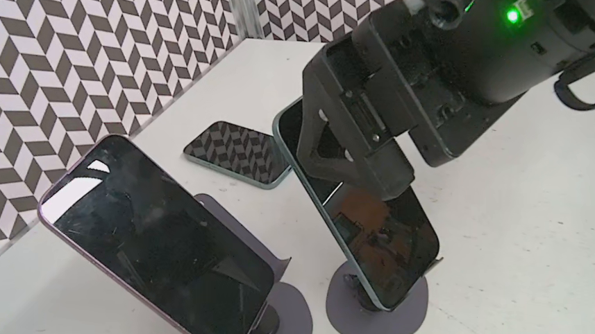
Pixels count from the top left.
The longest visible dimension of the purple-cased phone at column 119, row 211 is 15.1 cm.
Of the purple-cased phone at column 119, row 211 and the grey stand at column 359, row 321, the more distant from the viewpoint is the grey stand.
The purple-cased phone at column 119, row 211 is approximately 6.9 cm in width.
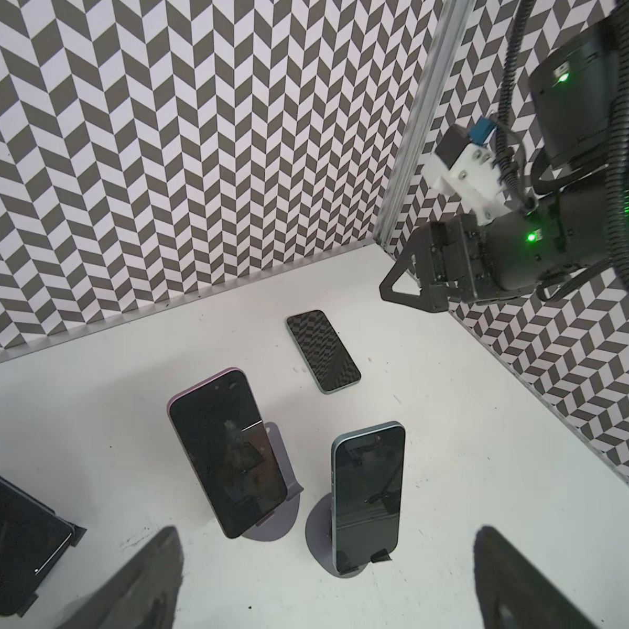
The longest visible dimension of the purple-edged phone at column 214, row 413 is 14.7 cm.
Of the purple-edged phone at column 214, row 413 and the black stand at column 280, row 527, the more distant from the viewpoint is the black stand.
